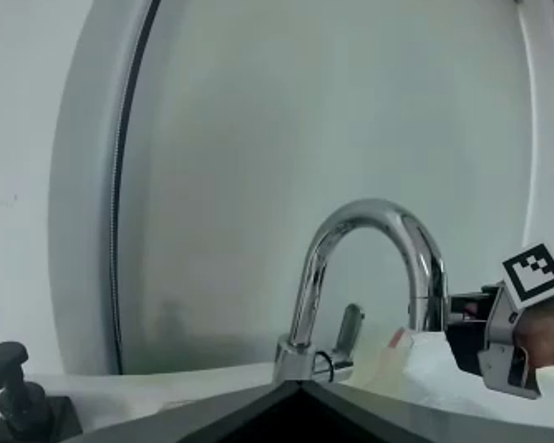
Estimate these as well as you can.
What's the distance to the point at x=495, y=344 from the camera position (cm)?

approx. 17.1 cm

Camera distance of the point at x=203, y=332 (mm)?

approx. 413 mm

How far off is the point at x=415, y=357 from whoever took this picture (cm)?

approx. 38.6 cm

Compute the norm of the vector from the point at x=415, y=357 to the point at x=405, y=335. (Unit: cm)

approx. 15.3 cm

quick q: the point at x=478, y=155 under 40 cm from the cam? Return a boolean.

false

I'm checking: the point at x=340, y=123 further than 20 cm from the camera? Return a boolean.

true

